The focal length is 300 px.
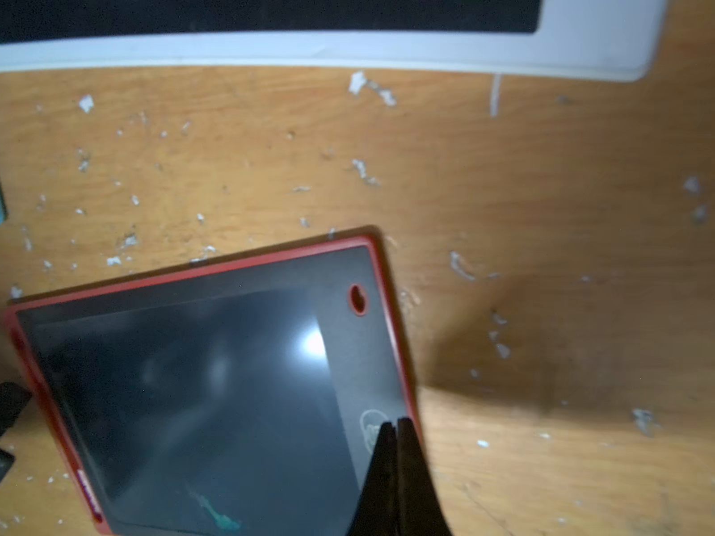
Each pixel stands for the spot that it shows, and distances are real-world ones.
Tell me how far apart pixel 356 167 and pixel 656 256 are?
9.2cm

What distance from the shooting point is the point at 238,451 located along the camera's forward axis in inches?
5.82

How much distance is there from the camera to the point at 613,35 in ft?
0.23

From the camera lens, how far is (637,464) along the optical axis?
9.0 cm

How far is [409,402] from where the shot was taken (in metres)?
0.11

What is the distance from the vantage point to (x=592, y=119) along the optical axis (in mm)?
75

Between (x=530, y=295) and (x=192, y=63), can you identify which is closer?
(x=530, y=295)

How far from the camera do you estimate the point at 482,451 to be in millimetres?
107

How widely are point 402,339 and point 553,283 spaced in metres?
0.05

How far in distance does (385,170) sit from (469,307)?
5.0 cm

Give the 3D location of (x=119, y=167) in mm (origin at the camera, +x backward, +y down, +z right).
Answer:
(-136, -39, -99)

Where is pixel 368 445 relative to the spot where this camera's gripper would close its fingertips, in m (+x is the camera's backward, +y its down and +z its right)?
(-0.028, 0.017, -0.004)

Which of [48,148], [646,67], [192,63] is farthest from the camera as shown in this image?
[48,148]

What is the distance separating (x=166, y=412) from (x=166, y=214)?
0.301 feet

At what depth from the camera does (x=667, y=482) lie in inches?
3.46

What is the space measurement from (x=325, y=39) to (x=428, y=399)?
0.12 m

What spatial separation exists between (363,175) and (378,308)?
1.72 inches

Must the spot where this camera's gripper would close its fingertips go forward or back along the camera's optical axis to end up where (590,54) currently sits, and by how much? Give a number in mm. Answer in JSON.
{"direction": "back", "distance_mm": 23}

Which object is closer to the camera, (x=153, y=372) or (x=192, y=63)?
(x=192, y=63)

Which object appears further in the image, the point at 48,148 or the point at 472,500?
the point at 48,148

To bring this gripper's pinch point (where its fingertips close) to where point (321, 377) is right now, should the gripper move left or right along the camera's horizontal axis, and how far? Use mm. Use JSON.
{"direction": "left", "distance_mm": 23}

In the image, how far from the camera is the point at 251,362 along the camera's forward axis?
0.437ft

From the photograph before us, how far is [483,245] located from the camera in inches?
3.62

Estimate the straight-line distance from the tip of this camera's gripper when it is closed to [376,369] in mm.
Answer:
24

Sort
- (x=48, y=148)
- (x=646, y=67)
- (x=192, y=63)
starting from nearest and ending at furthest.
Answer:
(x=646, y=67) < (x=192, y=63) < (x=48, y=148)

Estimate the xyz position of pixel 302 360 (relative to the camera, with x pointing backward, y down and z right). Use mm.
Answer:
(-124, 35, -22)

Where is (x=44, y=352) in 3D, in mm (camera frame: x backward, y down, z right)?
(-179, 42, -168)
